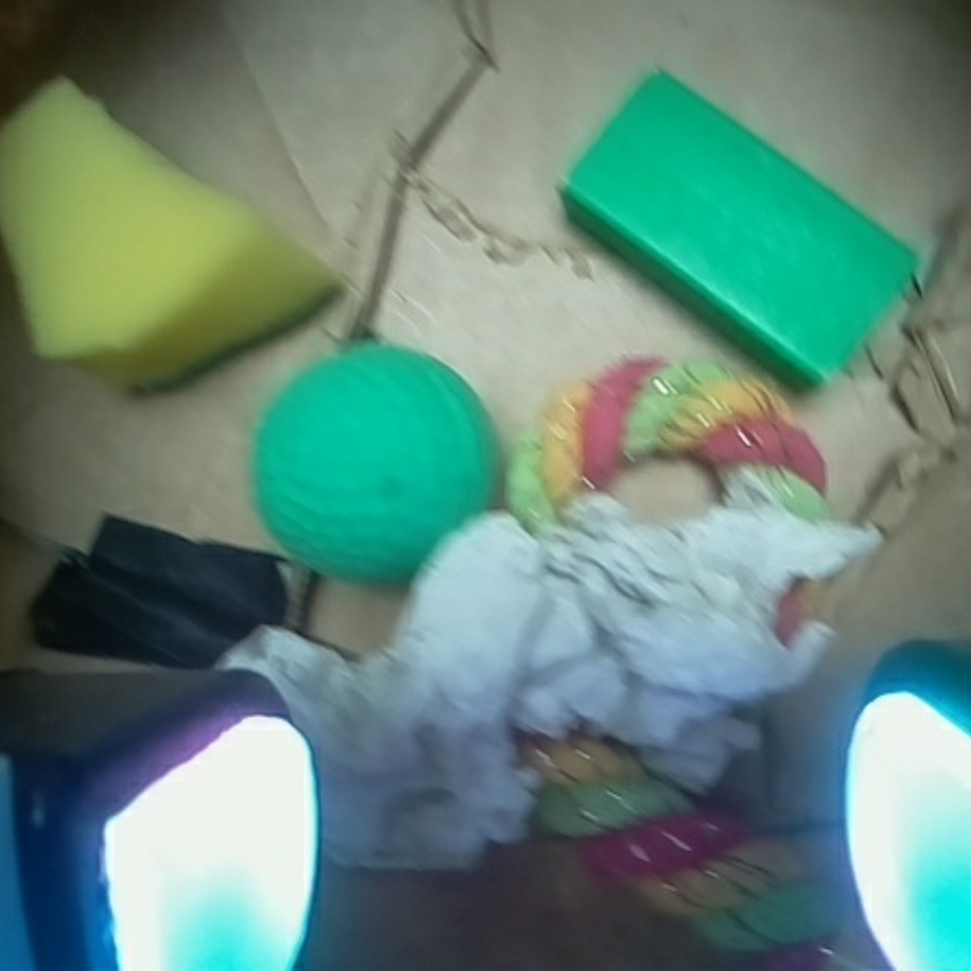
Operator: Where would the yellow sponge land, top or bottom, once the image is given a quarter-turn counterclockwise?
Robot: Bottom.
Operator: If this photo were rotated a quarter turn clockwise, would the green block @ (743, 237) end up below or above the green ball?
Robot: Below.
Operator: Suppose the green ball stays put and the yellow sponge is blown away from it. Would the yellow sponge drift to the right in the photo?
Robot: No.
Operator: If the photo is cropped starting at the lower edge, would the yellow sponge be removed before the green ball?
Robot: No.
